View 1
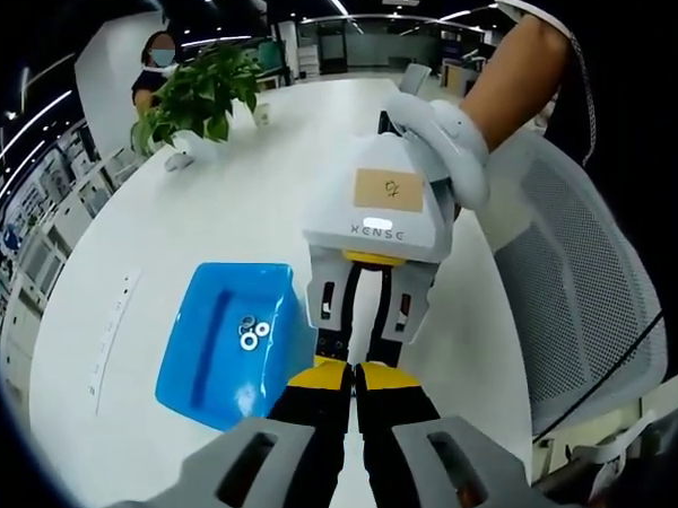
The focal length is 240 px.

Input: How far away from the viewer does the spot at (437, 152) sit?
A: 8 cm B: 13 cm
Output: A
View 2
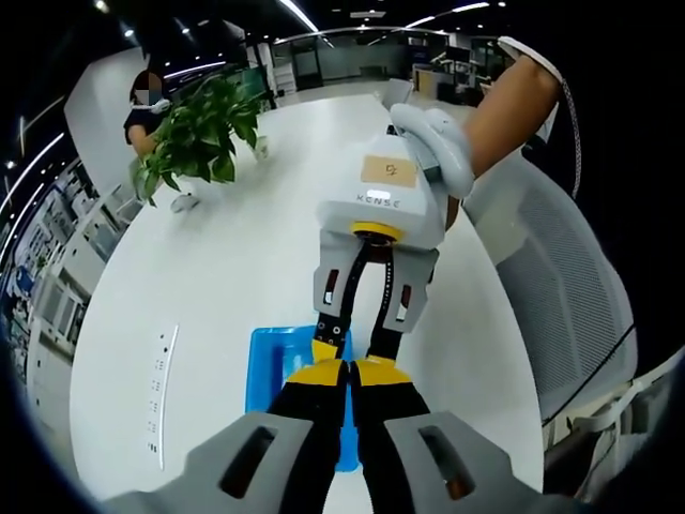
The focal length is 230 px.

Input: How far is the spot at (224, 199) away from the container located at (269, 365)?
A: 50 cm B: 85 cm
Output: A
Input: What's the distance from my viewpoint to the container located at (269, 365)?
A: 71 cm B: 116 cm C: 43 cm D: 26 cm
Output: D
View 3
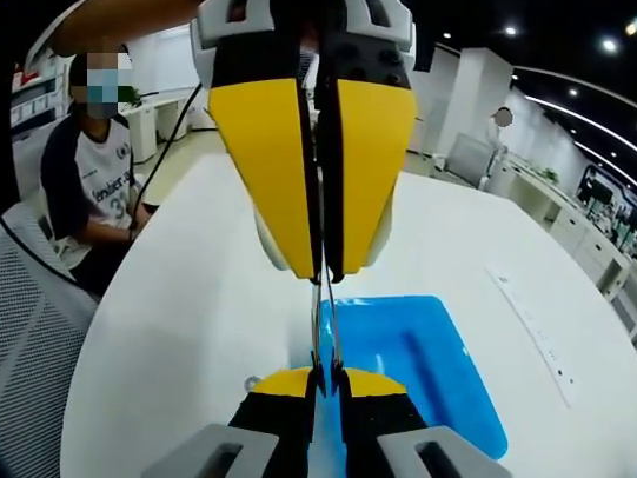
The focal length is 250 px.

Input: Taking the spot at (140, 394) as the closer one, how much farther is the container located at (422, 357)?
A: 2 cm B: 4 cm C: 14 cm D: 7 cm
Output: D
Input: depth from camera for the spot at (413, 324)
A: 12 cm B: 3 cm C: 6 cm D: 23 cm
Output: D
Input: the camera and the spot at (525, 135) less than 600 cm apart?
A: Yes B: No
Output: A
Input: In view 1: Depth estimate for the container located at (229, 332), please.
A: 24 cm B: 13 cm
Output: A
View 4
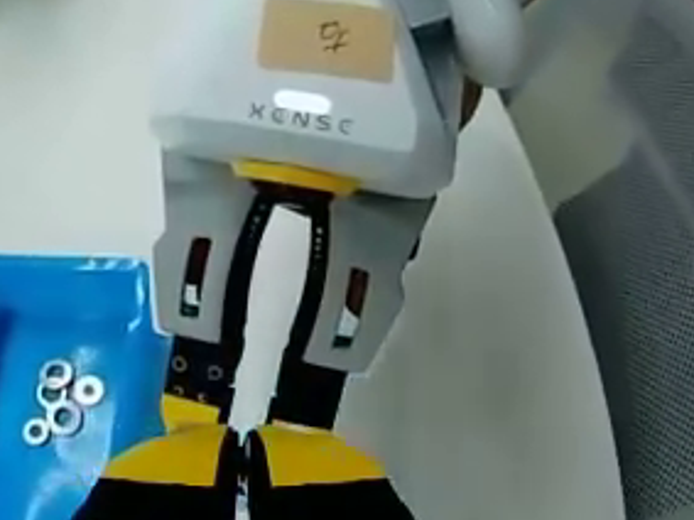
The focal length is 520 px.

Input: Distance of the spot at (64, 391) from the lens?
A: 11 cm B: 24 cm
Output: B
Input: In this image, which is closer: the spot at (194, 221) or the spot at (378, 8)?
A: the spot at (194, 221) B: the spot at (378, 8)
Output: B
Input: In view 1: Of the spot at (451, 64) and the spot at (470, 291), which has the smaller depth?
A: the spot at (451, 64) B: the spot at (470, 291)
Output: B
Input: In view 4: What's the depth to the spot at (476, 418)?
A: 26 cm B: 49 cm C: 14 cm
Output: A
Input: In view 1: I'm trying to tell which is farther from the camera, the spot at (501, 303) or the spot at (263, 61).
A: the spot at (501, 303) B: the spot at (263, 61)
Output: B
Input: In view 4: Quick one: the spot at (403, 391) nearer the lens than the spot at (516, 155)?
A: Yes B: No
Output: A
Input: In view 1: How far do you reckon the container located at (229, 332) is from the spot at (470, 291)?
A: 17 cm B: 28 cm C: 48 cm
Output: B
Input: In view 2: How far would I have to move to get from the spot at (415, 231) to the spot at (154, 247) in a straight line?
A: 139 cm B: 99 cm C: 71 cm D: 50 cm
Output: C
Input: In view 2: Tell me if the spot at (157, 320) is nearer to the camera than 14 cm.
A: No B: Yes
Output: A
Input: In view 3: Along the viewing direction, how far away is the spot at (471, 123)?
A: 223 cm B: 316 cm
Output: B
